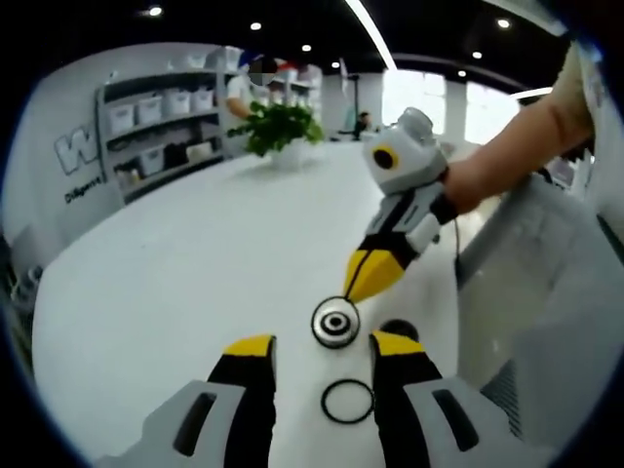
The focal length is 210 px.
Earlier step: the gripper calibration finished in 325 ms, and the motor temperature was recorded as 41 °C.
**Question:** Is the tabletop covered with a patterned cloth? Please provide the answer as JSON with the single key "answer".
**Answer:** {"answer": "no"}

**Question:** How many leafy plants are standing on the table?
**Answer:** One plant

**Question:** Can you tell how far the spot at (322, 220) is from the camera? Roughly is fine. Say it as you would aloud.
**Answer:** Forty-two centimetres.

**Question:** What distance separates the spot at (190, 131) from the camera? Roughly is fine. Say it as you would aloud.
**Answer:** Two hundred one centimetres.

**Question:** Measure the straight-line distance from the spot located at (333, 324) to the spot at (214, 147). Roughly is fine. Say it as you would aloud.
**Answer:** Two hundred eighty-four centimetres.

**Question:** Which lies at a shorter distance from the camera: the spot located at (333, 324) or the spot at (214, 147)?
**Answer:** The spot located at (333, 324).

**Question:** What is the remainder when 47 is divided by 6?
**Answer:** Five

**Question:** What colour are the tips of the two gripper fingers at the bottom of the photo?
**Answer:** The tips of the gripper fingers are yellow.

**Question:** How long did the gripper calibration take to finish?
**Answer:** The gripper calibration took 325 ms to finish.

